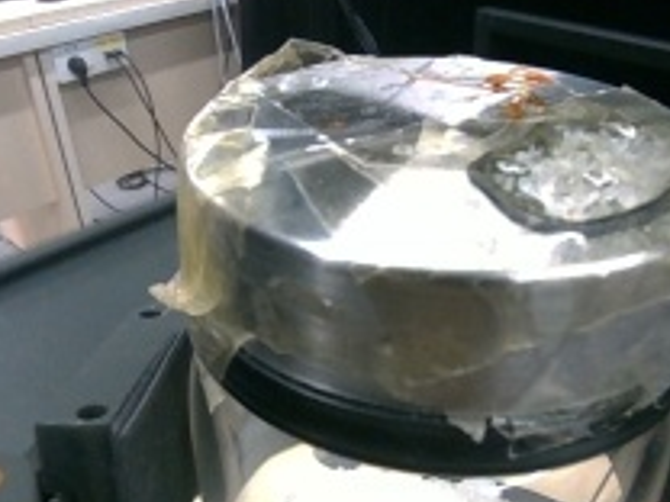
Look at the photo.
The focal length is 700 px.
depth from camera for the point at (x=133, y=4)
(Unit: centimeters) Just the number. 161.4
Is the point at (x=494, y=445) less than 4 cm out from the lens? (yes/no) No.
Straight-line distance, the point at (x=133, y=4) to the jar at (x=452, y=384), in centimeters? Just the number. 171.4
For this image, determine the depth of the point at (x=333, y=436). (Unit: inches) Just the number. 2.6
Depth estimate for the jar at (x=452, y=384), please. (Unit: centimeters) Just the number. 6.2
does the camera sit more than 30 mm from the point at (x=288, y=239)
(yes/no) Yes.
